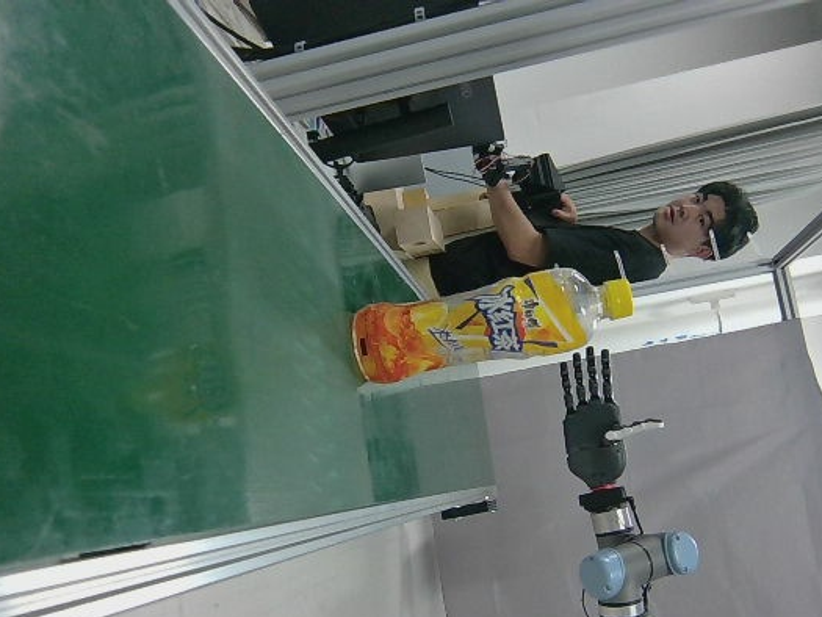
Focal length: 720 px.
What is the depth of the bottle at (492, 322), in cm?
57.4
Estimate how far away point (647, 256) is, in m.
1.868
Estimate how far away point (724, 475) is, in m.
1.632
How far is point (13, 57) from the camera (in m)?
0.217
